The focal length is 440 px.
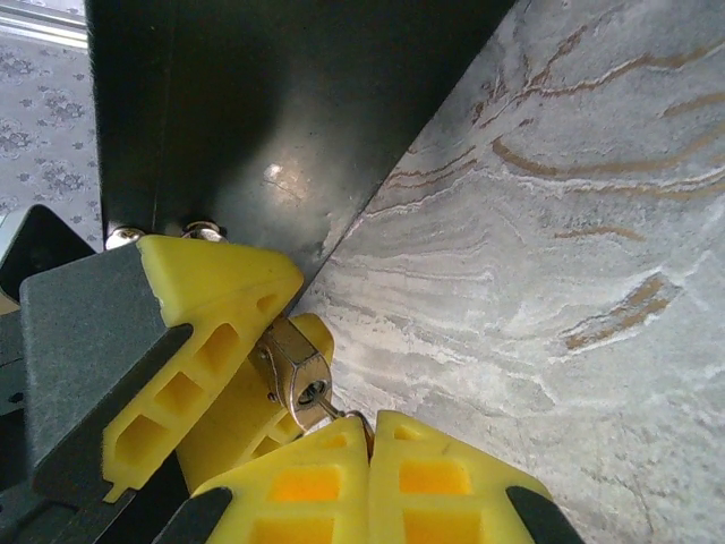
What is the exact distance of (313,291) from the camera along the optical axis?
0.681ft

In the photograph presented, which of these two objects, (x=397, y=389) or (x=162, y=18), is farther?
(x=397, y=389)

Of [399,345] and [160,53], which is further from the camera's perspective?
[399,345]

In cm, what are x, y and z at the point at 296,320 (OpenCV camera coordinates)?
(-1.9, 1.3, 12.0)

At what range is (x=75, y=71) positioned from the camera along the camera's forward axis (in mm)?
662

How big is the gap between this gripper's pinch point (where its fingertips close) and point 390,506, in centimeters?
3.4

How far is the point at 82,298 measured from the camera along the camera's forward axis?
88mm

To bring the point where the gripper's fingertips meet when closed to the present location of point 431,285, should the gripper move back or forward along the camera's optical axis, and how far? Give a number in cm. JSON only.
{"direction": "forward", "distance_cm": 3.6}

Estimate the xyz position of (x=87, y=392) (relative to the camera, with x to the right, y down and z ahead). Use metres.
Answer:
(-0.046, 0.020, 0.072)

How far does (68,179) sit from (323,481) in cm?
71.9

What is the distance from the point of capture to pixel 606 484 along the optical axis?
3.25 inches

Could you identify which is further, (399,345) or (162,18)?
(399,345)

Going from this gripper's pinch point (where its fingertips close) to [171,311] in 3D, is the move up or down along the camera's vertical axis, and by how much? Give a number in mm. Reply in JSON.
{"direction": "up", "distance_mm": 28}

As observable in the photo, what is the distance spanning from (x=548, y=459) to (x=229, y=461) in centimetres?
7.4

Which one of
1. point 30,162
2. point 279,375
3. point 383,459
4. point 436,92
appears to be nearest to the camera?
point 383,459

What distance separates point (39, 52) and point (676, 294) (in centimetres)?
84.6

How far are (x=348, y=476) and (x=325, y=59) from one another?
0.08m

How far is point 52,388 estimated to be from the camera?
0.244 feet

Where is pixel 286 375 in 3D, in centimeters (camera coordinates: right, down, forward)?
(-1.6, 2.2, 9.2)

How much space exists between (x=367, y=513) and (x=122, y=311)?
5.8 centimetres

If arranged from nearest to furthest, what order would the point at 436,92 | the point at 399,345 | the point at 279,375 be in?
the point at 279,375, the point at 436,92, the point at 399,345

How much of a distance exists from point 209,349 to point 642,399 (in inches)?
3.22

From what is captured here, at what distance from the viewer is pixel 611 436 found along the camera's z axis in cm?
8.2

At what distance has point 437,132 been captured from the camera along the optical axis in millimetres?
126

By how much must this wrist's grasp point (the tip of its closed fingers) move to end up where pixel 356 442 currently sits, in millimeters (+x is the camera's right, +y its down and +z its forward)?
(-2, -5, -15)

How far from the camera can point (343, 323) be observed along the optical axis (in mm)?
180

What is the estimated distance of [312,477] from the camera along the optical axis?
72 millimetres
